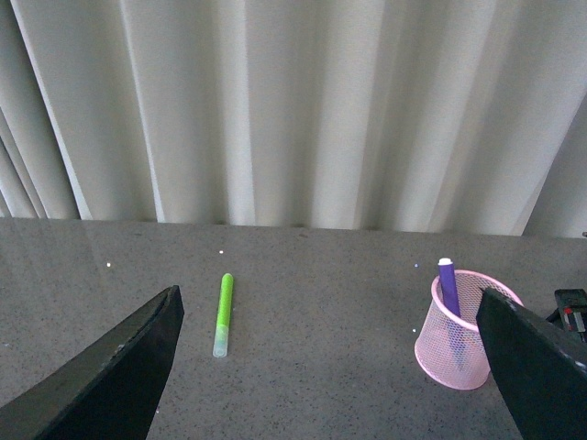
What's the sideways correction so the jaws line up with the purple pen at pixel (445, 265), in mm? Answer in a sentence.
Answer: For the fingers to line up with the purple pen at pixel (445, 265), the hand should shift 151 mm to the right.
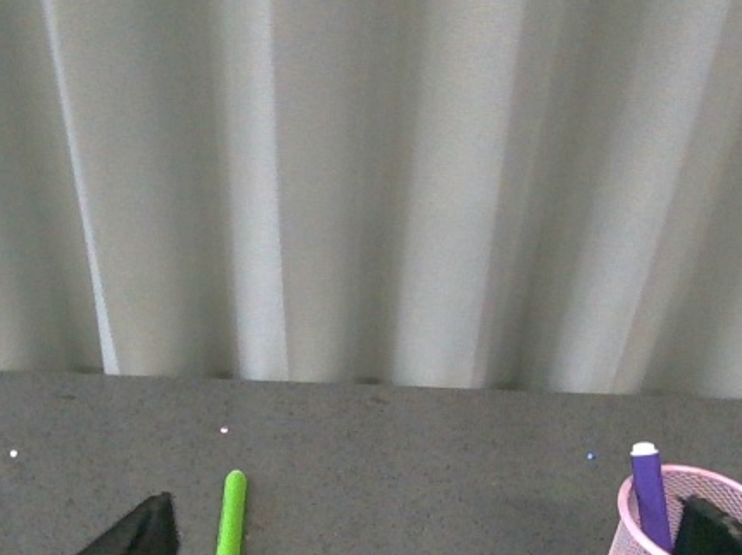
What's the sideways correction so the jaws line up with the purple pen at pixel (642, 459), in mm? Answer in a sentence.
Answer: For the fingers to line up with the purple pen at pixel (642, 459), the hand should shift 151 mm to the right.
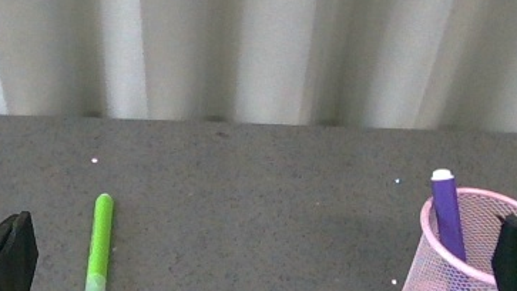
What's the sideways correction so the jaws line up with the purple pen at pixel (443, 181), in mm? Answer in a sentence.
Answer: For the fingers to line up with the purple pen at pixel (443, 181), the hand should shift 150 mm to the right.
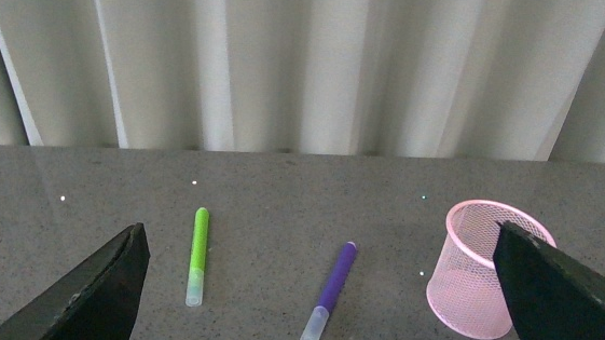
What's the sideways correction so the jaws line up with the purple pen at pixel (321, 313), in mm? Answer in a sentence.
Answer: For the fingers to line up with the purple pen at pixel (321, 313), the hand should shift 34 mm to the right.
